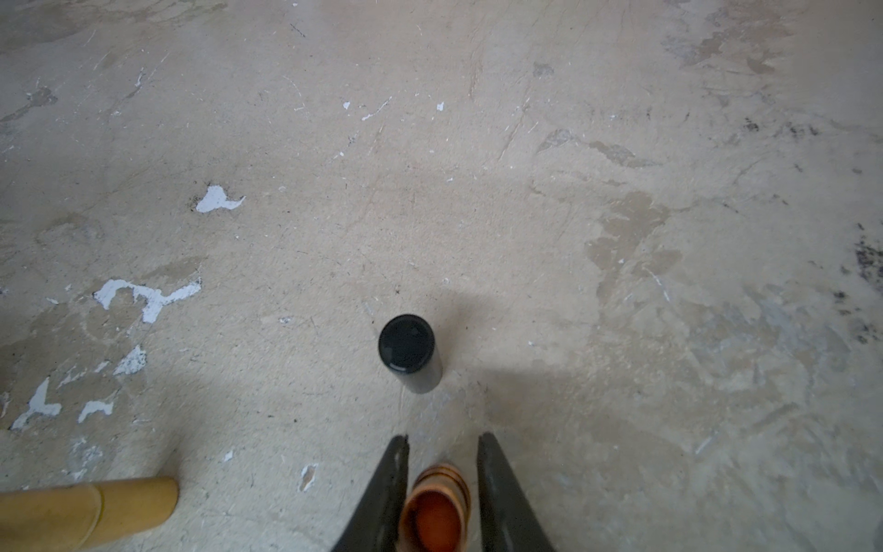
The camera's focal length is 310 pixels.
Of the table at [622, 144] and the uncapped lipstick, the camera is farther from the table.
The black cap is approximately 2.0 centimetres in width.
